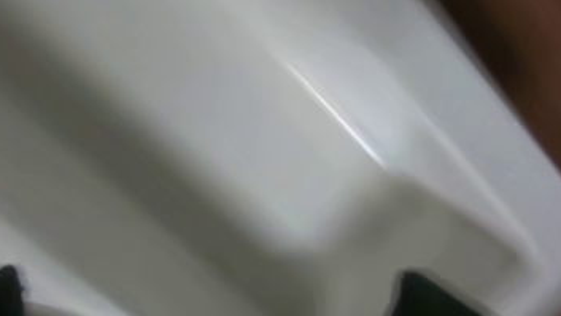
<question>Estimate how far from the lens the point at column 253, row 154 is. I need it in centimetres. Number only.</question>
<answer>18.8</answer>
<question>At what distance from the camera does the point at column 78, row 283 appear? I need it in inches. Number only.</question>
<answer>7.3</answer>
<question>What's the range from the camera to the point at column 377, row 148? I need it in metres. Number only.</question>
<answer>0.200</answer>
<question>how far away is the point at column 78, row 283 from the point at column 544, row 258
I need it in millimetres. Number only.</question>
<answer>155</answer>
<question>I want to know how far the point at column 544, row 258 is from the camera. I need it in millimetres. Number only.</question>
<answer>173</answer>
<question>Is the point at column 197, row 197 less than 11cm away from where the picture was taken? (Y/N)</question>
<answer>N.</answer>
